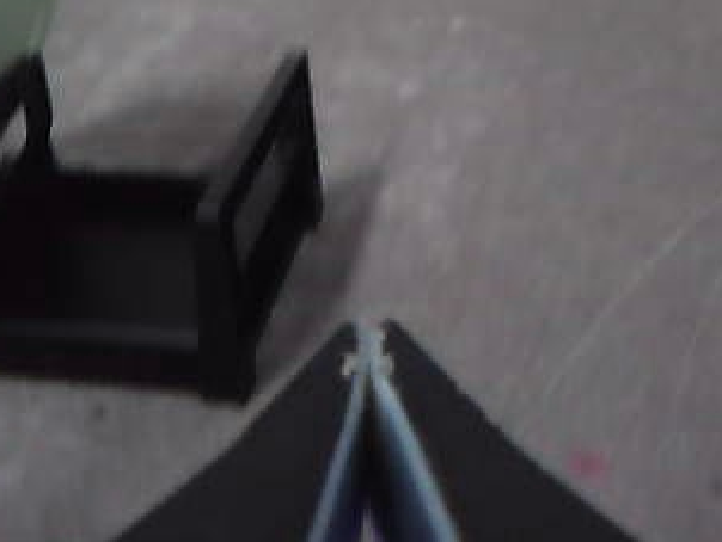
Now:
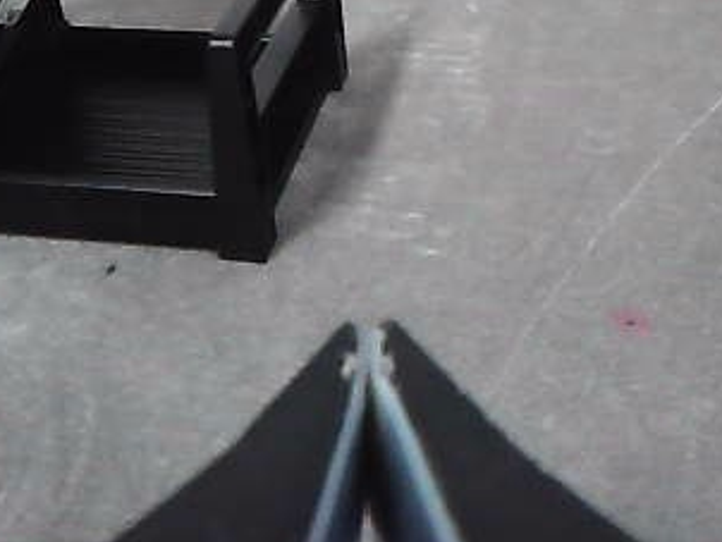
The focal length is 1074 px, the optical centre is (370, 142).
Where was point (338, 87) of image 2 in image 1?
[314, 227]
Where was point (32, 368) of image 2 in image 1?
[25, 516]
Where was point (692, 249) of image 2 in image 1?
[644, 392]
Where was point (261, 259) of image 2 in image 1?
[242, 402]
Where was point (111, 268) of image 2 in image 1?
[98, 412]
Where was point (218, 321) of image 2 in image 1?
hidden
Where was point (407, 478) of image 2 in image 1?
on the gripper
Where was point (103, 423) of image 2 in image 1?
out of view
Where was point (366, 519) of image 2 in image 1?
on the gripper
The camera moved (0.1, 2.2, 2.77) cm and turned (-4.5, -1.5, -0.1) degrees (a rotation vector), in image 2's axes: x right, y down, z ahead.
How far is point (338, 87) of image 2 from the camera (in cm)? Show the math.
Same point in image 1: (314, 227)
Lens distortion: small
With the camera's turn undone = (314, 227) rotated by (4.5, 1.5, 0.1) degrees = (342, 142)
Shift in y = 142 - 87 = 55 px
Pixels from centre = 142 - 142 = 0 px
Depth = (focal length * move down - pixels from centre * move ahead) / shift = (1074 * 2.2 - 0 * 2.77) / 55 = (2362.8 - 0) / 55 = 2362.8 / 55 = 43.0 cm
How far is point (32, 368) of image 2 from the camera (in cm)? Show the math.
Same point in image 1: (25, 516)
Lens distortion: small
With the camera's turn undone = (25, 516) rotated by (4.5, 1.5, 0.1) degrees = (63, 421)
Shift in y = 421 - 368 = 53 px
Pixels from centre = 421 - 142 = 279 px
Depth = (focal length * move down - pixels from centre * move ahead) / shift = (1074 * 2.2 - 279 * 2.77) / 53 = (2362.8 - 772.83) / 53 = 1589.97 / 53 = 30.0 cm
